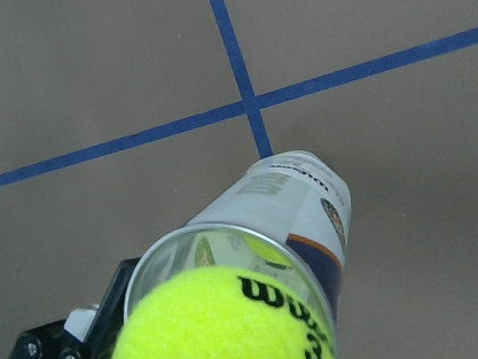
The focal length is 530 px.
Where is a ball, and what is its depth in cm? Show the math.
Location: (216, 330)
Opposite edges: (120, 330), (328, 330)
Apparent size = 328 − 120 = 208 px
Actual size ≈ 5.5 cm
Distance = focal length × actual size ÷ apparent size = 530 × 5.5 ÷ 208 = 14.0 cm
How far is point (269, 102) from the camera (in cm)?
38.3
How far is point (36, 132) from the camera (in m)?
0.441
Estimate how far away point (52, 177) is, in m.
0.440
